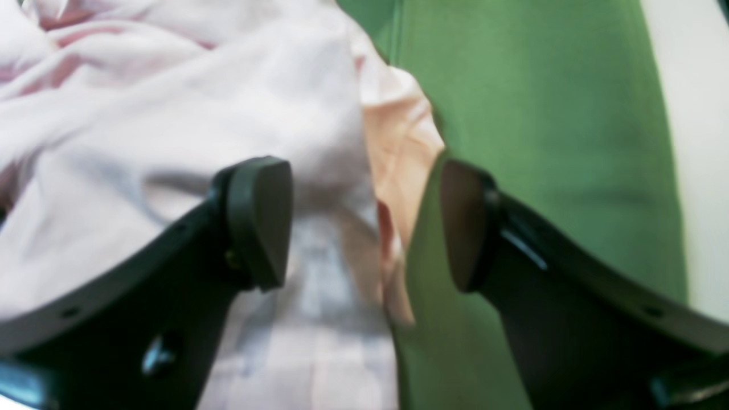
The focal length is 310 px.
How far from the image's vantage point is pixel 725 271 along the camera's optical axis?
0.171 metres

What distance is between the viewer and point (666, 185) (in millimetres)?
179

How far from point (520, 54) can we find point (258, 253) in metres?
0.202

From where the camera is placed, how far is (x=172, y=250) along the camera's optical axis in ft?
0.212

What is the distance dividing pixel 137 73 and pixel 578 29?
27.0 cm

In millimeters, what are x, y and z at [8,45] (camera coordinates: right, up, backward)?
(-214, 96, -182)

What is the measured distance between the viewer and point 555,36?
0.647ft

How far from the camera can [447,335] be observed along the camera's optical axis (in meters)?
0.162

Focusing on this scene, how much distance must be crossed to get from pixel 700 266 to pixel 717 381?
193mm

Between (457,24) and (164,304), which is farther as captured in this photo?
(457,24)

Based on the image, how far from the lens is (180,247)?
6.6 centimetres

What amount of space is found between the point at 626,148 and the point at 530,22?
0.098 meters

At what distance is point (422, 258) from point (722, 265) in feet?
0.559

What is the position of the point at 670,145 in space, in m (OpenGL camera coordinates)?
(0.181, 0.036, -0.183)

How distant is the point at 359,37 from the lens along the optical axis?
18.3 cm

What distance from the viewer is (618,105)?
0.186 meters

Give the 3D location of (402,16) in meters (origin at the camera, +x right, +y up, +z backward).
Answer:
(0.024, 0.123, -0.203)

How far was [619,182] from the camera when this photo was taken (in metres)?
0.178

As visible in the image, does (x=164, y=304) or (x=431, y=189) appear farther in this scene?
(x=431, y=189)

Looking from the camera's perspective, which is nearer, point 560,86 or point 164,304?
point 164,304

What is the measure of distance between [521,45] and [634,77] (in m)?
0.070
